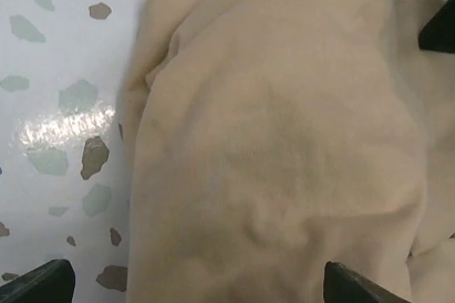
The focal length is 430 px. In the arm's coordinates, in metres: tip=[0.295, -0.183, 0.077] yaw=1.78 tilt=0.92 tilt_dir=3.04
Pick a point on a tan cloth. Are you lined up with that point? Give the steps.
Tan cloth: at (298, 140)
Where the gripper would land, going straight down: (172, 260)
Error right in the picture ≈ 0.052 m
Error up in the picture ≈ 0.050 m
Picture right, in the arm's axes = (cos(yaw), sin(yaw)) = (cos(1.78), sin(1.78)) = (-0.208, 0.978)
Picture up, in the arm's axes = (-sin(yaw), cos(yaw)) = (-0.978, -0.208)
Move = error right × picture right + error up × picture up = 0.052 × (-0.208, 0.978) + 0.050 × (-0.978, -0.208) = (-0.060, 0.040) m
Goal = tip + move = (0.295, -0.183) + (-0.060, 0.040) = (0.235, -0.143) m
Distance to move = √((-0.060)² + 0.040²) = 0.072 m
Lined up (within 0.02 m)? 0.072 ≥ 0.02, so no
